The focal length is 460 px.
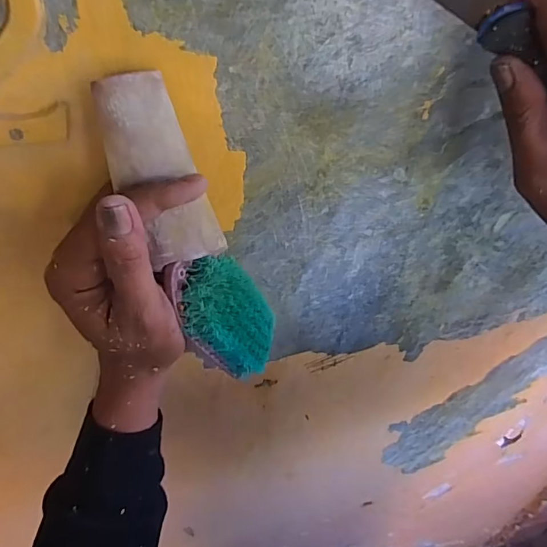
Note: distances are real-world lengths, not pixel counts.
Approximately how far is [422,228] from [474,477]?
582 millimetres

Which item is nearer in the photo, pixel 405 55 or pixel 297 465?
pixel 405 55

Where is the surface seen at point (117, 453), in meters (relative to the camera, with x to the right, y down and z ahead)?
(-0.099, 0.114, 0.290)

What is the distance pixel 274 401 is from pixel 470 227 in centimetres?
25.8

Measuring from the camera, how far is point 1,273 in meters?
0.313

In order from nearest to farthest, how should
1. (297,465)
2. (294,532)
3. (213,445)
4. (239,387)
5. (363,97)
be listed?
(363,97) → (239,387) → (213,445) → (297,465) → (294,532)

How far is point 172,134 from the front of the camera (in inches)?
9.59

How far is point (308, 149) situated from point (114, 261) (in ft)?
0.471

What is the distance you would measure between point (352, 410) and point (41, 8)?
1.539ft

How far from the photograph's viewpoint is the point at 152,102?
9.24 inches

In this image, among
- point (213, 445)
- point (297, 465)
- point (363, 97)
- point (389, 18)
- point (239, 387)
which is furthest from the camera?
point (297, 465)

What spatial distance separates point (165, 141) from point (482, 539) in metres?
1.152

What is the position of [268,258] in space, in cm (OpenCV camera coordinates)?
(-0.4, -1.2, 35.0)

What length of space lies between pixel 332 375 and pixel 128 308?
11.20 inches

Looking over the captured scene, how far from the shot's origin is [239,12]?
0.775 ft

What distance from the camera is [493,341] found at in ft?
1.635

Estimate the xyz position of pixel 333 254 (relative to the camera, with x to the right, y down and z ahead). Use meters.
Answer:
(0.048, -0.015, 0.361)

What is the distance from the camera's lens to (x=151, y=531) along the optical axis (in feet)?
1.067

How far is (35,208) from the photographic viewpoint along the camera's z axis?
0.280m

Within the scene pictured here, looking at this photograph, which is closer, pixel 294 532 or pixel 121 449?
pixel 121 449

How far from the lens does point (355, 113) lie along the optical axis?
0.287m

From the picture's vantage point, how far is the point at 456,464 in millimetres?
704

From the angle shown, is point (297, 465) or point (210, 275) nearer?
point (210, 275)
